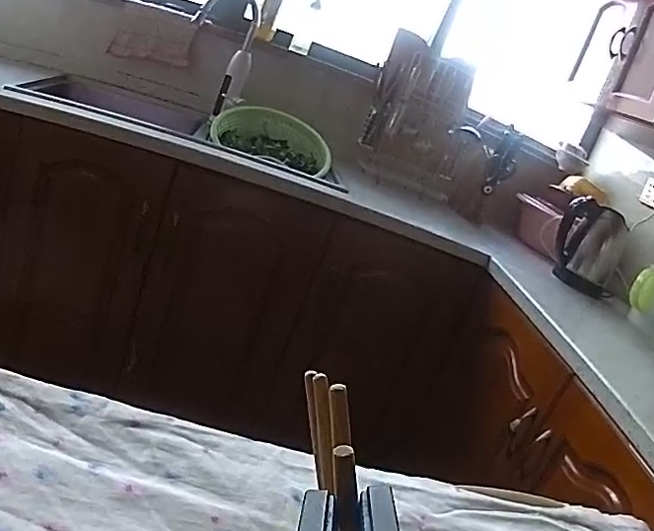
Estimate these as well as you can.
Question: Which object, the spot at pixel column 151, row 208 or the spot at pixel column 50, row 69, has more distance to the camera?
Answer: spot at pixel column 50, row 69

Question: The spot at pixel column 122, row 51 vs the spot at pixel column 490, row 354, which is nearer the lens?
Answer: spot at pixel column 490, row 354

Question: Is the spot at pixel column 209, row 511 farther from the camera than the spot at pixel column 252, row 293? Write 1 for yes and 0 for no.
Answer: 0

